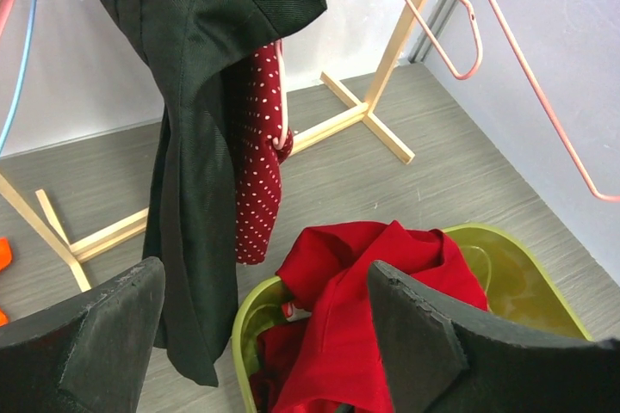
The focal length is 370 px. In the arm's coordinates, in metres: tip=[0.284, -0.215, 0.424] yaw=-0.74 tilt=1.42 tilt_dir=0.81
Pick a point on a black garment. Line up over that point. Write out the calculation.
Black garment: at (191, 36)
Spot straight below the gripper: (236, 359)
Error right in the image ≈ -0.041 m
Error up in the image ≈ 0.112 m
Image right, in the arm's axes = (cos(yaw), sin(yaw)) = (cos(-0.74), sin(-0.74)) = (0.738, -0.674)
Image up, in the arm's axes = (-sin(yaw), cos(yaw)) = (0.674, 0.738)
Move = error right · image right + error up · image up = -0.041 · (0.738, -0.674) + 0.112 · (0.674, 0.738) = (0.045, 0.110) m
New position = tip + move = (0.284, -0.215) + (0.045, 0.110) = (0.329, -0.105) m
Distance to move = √(0.045² + 0.110²) = 0.119 m
Lined up to begin with (within 0.02 m)? 0.119 ≥ 0.02, so no
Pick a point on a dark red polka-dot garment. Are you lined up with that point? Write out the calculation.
Dark red polka-dot garment: at (254, 77)
Spot straight below the gripper: (236, 359)
Error right in the image ≈ -0.003 m
Error up in the image ≈ 0.188 m
Image right, in the arm's axes = (cos(yaw), sin(yaw)) = (cos(-0.74), sin(-0.74)) = (0.738, -0.674)
Image up, in the arm's axes = (-sin(yaw), cos(yaw)) = (0.674, 0.738)
Move = error right · image right + error up · image up = -0.003 · (0.738, -0.674) + 0.188 · (0.674, 0.738) = (0.124, 0.141) m
New position = tip + move = (0.284, -0.215) + (0.124, 0.141) = (0.408, -0.074) m
Distance to move = √(0.124² + 0.141²) = 0.188 m
Lined up (within 0.02 m)? 0.188 ≥ 0.02, so no
